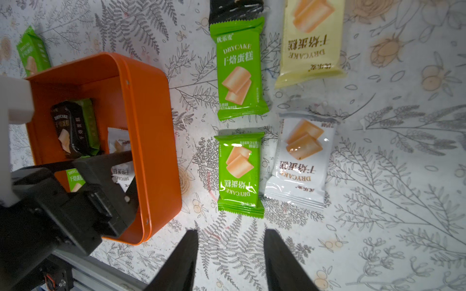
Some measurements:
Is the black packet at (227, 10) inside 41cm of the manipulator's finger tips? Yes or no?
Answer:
yes
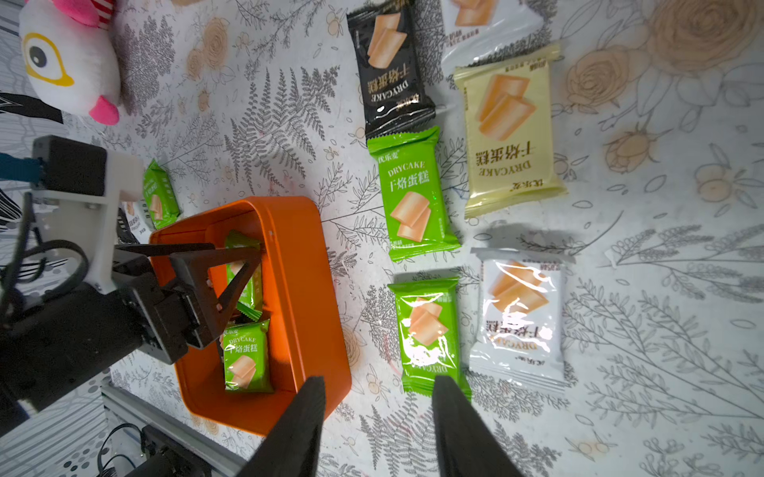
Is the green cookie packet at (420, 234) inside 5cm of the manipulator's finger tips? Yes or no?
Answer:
no
